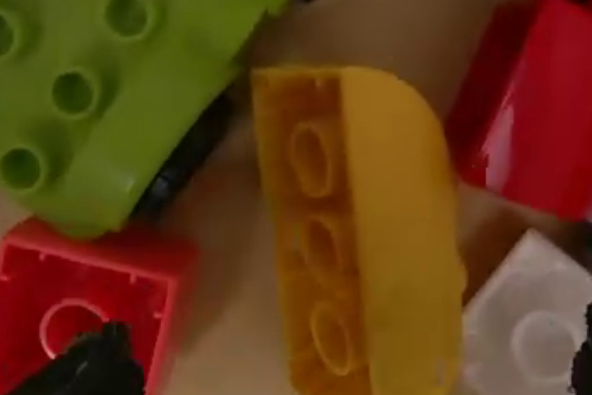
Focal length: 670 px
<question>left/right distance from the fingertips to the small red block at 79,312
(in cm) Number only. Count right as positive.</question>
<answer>-5.0</answer>
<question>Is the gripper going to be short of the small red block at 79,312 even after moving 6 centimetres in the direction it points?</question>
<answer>Nope</answer>
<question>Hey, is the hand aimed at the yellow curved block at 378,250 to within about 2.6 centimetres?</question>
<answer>Yep</answer>
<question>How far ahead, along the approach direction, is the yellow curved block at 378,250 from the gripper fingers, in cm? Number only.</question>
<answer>1.3</answer>
